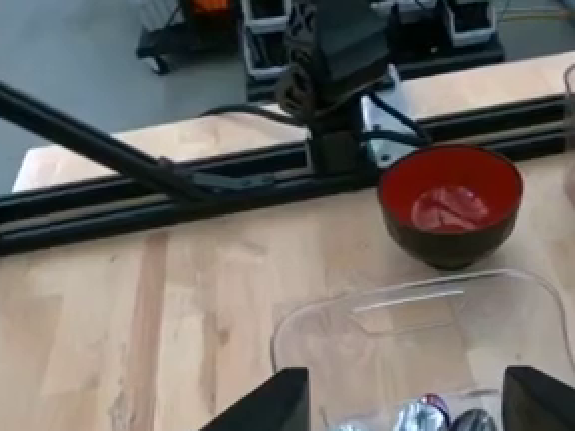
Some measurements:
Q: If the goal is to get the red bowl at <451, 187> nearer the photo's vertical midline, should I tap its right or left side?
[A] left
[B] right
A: [B]
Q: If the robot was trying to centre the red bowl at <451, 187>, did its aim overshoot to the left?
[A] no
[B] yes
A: [B]
